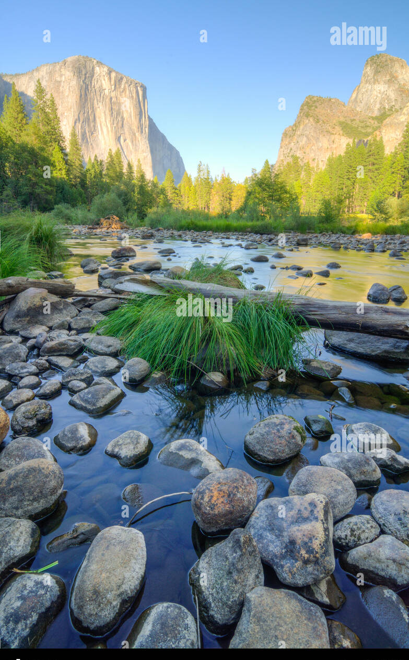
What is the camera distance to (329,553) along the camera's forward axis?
1530 mm

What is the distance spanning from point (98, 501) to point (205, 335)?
212 cm

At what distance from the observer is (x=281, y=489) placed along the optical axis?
209 cm

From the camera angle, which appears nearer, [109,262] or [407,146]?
[109,262]

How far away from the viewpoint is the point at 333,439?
8.47 ft

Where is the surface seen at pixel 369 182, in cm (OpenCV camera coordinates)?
(2949, -2635, 6197)

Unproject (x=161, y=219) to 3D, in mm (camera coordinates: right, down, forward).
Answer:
(-3745, -9659, 30288)

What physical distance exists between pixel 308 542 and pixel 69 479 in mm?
1425

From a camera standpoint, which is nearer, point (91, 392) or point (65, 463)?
point (65, 463)

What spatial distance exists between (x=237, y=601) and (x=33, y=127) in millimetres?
46046

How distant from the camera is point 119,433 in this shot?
8.54 ft

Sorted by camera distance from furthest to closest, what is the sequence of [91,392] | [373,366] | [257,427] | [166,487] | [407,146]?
[407,146]
[373,366]
[91,392]
[257,427]
[166,487]

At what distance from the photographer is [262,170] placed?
33220mm

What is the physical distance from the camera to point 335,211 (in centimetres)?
2950

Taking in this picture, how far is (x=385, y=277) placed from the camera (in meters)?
10.2

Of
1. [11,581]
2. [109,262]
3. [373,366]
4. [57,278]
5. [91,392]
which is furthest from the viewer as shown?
[109,262]

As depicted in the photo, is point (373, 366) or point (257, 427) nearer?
point (257, 427)

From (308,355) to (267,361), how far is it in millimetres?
625

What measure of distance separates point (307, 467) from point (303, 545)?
555 millimetres

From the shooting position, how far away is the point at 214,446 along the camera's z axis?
2.56 m

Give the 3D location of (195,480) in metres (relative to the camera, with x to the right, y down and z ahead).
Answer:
(-0.06, 0.94, 2.15)

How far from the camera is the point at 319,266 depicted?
12015 mm

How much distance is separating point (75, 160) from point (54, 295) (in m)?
49.0
